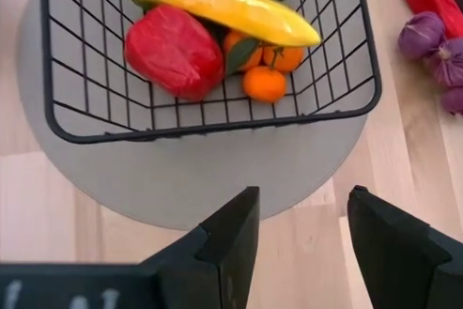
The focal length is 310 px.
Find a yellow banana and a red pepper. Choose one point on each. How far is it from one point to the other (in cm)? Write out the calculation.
Yellow banana: at (216, 1), depth ≈ 25.6 cm
Red pepper: at (172, 53), depth ≈ 25.3 cm
Difference across the image ≈ 5.8 cm
Depth difference = 25.6 − 25.3 = 0.3 cm
Distance = √(difference across the image² + depth difference²) = √(5.8² + 0.3²) = 5.8 cm
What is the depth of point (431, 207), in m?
0.343
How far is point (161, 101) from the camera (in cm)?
31.7
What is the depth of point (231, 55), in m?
0.286
